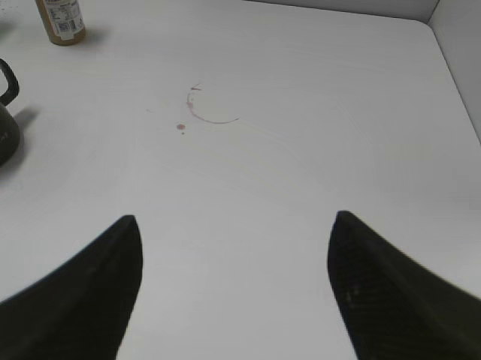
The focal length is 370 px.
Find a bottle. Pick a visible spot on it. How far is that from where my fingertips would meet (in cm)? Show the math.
Where the fingertips would meet: pixel (238, 243), depth ≈ 12.1 cm
Bottle: pixel (61, 15), depth ≈ 48.0 cm
Ahead = object depth - fingertip depth = 48.0 - 12.1 = 35.9 cm
Right of the fingertips ≈ -23.2 cm
Down from the fingertips ≈ -22.1 cm
Distance = sqrt(ahead^2 + right^2 + down^2) = sqrt(35.9^2 + (-23.2)^2 + (-22.1)^2) = 48.1 cm
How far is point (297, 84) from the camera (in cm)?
50.2
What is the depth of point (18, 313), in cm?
6.8
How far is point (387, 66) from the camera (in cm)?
54.2
